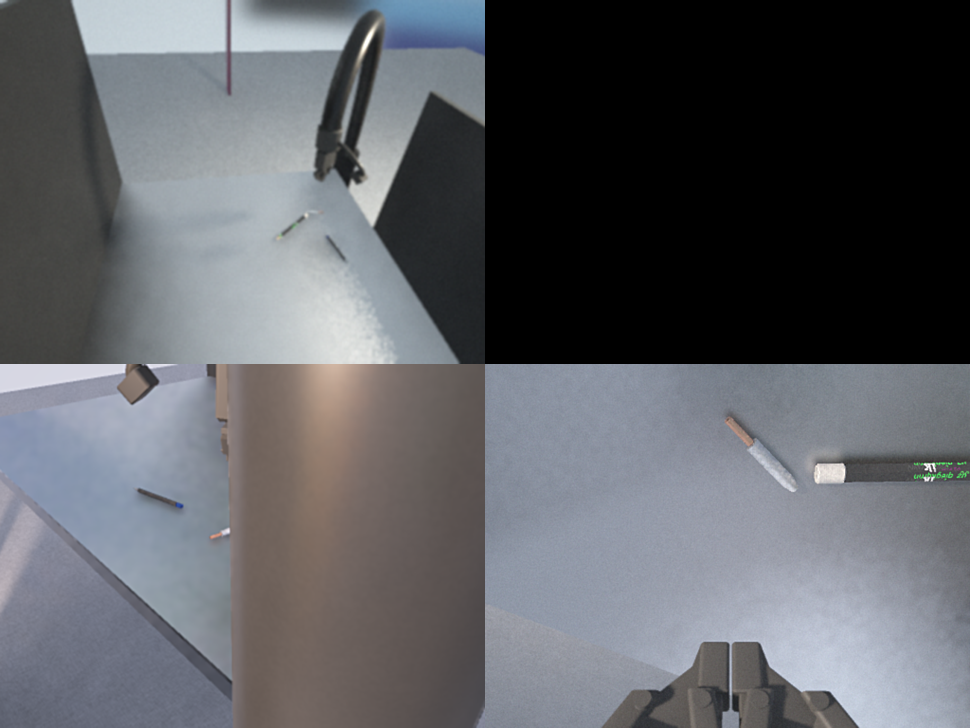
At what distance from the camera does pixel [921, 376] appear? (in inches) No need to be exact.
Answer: roughly 6 inches
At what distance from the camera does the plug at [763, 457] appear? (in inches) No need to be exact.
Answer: roughly 7 inches
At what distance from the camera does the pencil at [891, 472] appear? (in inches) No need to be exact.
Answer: roughly 7 inches
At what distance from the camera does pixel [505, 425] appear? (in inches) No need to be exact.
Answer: roughly 7 inches
